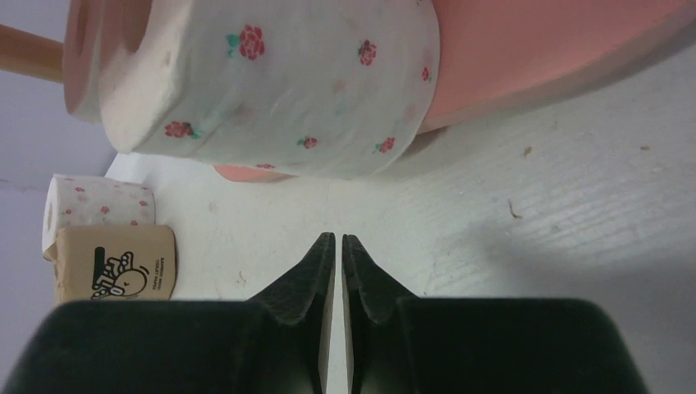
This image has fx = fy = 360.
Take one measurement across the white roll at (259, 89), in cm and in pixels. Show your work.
True size ≈ 14.4 cm
Edge pixels: (99, 89), (433, 89)
Size in the image = 433 − 99 = 334 px
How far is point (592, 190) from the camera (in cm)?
14.5
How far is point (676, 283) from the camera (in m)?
0.126
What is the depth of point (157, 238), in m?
0.438
